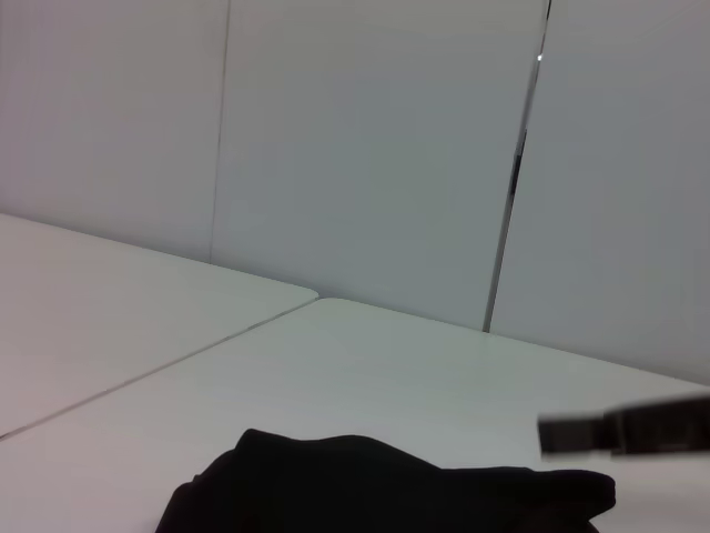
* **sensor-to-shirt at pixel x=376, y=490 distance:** 388 mm
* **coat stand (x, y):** No coat stand in view
